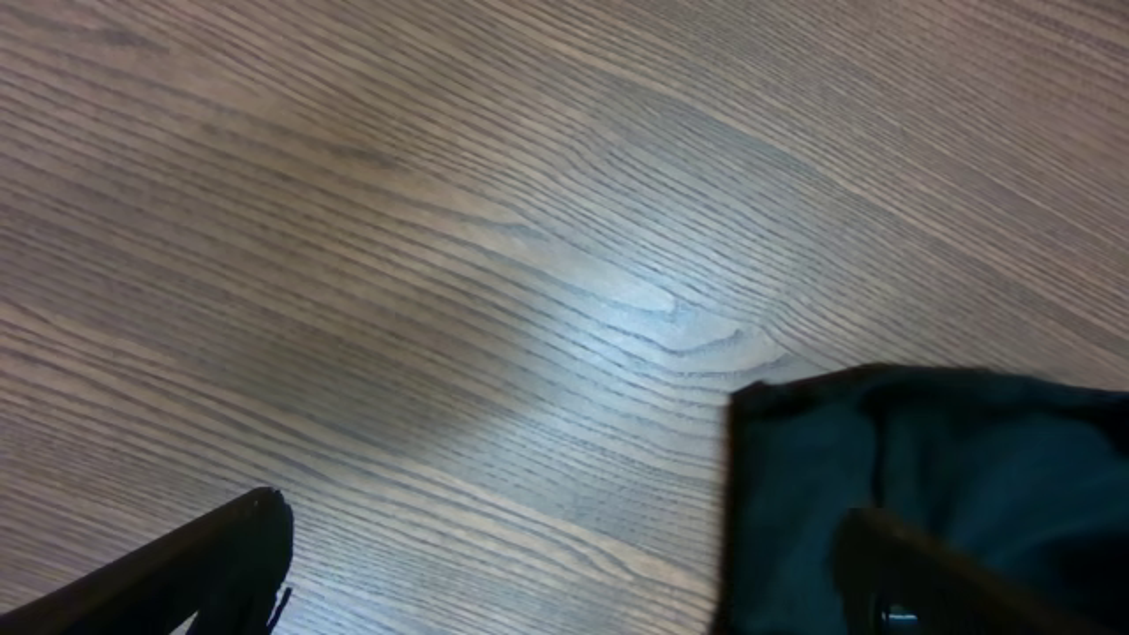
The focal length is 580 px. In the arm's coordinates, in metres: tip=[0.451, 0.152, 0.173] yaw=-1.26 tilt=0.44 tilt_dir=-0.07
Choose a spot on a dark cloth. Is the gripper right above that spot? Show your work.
Dark cloth: pixel (981, 450)
Where the gripper would land: (498, 372)
Gap right in the image ≈ 0.263 m
Gap up in the image ≈ -0.047 m
Image right, in the arm's axes = (cos(yaw), sin(yaw)) = (cos(-1.26), sin(-1.26)) = (0.306, -0.952)
Image up, in the arm's axes = (-sin(yaw), cos(yaw)) = (0.952, 0.306)
Move = gap right × image right + gap up × image up = 0.263 × (0.306, -0.952) + (-0.047) × (0.952, 0.306) = (0.036, -0.265) m
Goal = tip + move = (0.451, 0.152) + (0.036, -0.265) = (0.487, -0.113) m
Length of the move = √(0.036² + (-0.265)²) = 0.267 m
Lined up (within 0.02 m)? 0.267 ≥ 0.02, so no
